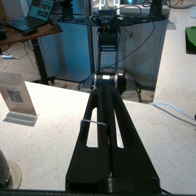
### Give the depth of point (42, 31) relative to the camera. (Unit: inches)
Point (42, 31) sits about 49.0 inches away.

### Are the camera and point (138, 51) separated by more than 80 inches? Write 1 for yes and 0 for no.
0

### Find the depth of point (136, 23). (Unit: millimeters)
It's roughly 1202 millimeters from the lens.

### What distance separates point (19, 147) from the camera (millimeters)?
It's roughly 450 millimeters from the lens.

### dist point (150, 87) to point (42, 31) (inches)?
Straight line: 43.2 inches.

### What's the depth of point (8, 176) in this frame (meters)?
Depth: 0.364 meters.

